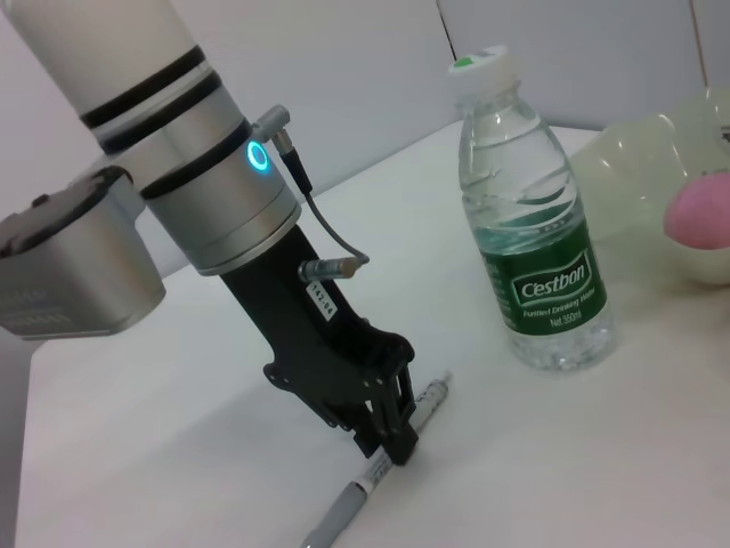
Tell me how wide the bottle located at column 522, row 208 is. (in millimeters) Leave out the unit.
56
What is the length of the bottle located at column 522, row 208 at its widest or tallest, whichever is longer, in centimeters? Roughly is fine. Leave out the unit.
18
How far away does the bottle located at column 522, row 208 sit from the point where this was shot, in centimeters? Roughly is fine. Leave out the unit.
34
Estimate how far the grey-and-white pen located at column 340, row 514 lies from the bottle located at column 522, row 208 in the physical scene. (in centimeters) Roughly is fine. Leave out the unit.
18
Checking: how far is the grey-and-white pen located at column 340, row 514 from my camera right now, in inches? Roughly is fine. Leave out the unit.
14
